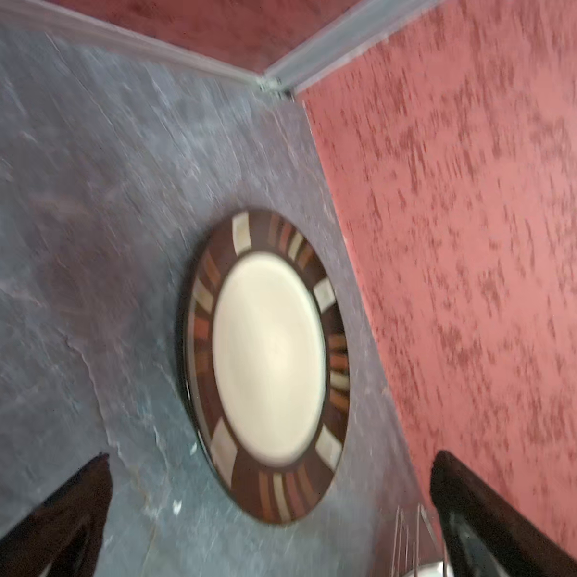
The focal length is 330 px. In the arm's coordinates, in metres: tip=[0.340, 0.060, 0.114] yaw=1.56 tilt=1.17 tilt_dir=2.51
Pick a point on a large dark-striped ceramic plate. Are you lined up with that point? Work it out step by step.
Large dark-striped ceramic plate: at (263, 335)
Where the gripper would land if it went straight down: (83, 457)
Gap right in the image ≈ 0.118 m
Gap up in the image ≈ 0.075 m
Image right, in the arm's axes = (cos(yaw), sin(yaw)) = (cos(1.56), sin(1.56)) = (0.011, 1.000)
Image up, in the arm's axes = (-sin(yaw), cos(yaw)) = (-1.000, 0.011)
Move = gap right × image right + gap up × image up = 0.118 × (0.011, 1.000) + 0.075 × (-1.000, 0.011) = (-0.074, 0.119) m
Goal = tip + move = (0.340, 0.060) + (-0.074, 0.119) = (0.266, 0.179) m
Distance to move = √((-0.074)² + 0.119²) = 0.140 m
Lined up (within 0.02 m)? 0.140 ≥ 0.02, so no
